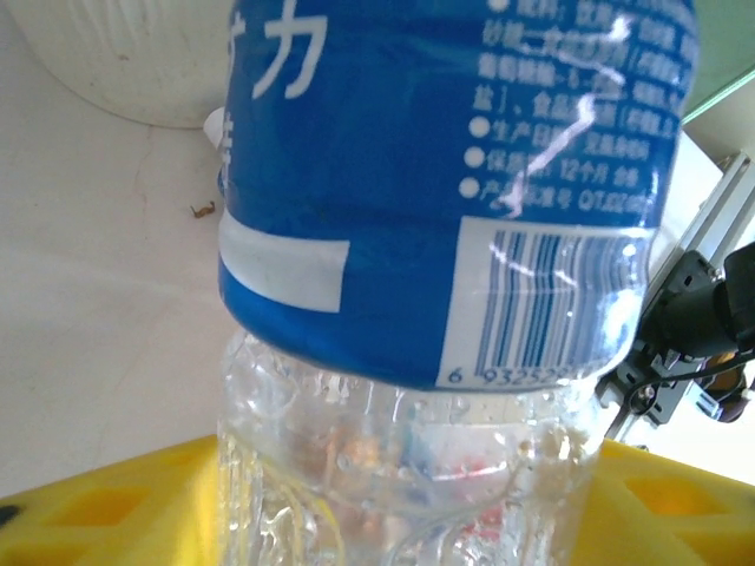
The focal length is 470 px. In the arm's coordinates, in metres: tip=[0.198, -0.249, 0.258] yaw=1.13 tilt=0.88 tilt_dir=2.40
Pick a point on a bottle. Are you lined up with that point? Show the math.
Bottle: pixel (448, 236)
Where the gripper would land, going straight down: (385, 454)
Gap right in the picture ~ -0.007 m, after correcting for the viewing angle (in raw pixels, the point is right of the landing spot)
Gap up in the picture ~ 0.025 m
Picture right, in the arm's axes = (cos(yaw), sin(yaw)) = (cos(1.13), sin(1.13)) = (0.427, 0.904)
Picture up, in the arm's axes = (-sin(yaw), cos(yaw)) = (-0.904, 0.427)
Move = gap right * picture right + gap up * picture up = -0.007 * (0.427, 0.904) + 0.025 * (-0.904, 0.427) = (-0.026, 0.004) m
Goal = tip + move = (0.198, -0.249) + (-0.026, 0.004) = (0.172, -0.245) m
Distance to move = sqrt((-0.026)**2 + 0.004**2) = 0.026 m
Lined up (within 0.02 m)? 0.026 >= 0.02, so no
